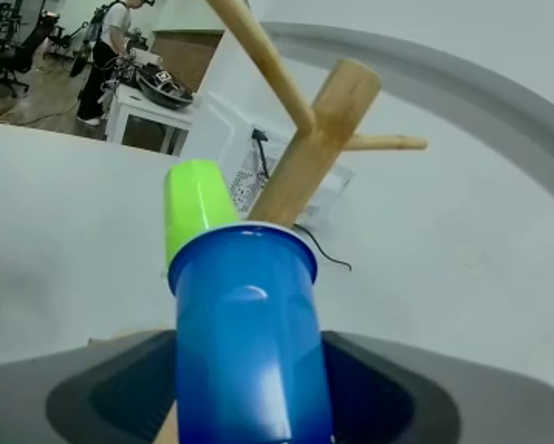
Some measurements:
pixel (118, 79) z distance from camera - 1.157 m
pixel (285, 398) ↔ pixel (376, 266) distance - 0.840 m
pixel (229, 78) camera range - 1.374 m
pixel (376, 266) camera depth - 0.830 m
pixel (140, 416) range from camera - 0.069 m
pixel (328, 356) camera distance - 0.101 m
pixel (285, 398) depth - 0.078 m
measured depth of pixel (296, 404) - 0.079 m
